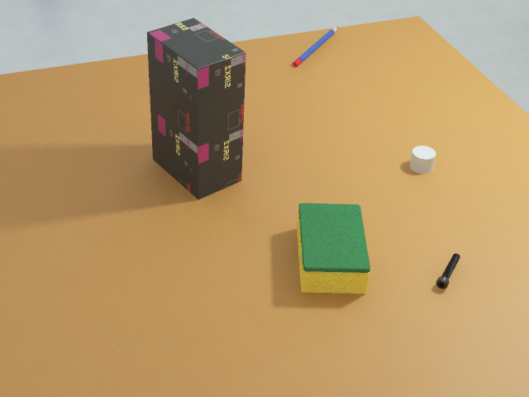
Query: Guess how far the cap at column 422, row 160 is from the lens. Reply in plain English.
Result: About 1001 millimeters from the camera.
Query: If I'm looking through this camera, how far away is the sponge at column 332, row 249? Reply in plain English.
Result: Depth: 846 millimeters.
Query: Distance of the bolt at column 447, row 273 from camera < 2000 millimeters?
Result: yes
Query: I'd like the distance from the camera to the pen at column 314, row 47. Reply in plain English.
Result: 1232 millimeters from the camera.
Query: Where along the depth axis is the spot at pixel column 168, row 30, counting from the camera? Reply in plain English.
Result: Somewhere near 910 millimeters.
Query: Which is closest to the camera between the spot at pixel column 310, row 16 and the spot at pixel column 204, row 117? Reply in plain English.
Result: Closer: the spot at pixel column 204, row 117
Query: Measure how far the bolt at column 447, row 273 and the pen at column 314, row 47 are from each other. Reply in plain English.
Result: About 486 millimeters, straight-line.
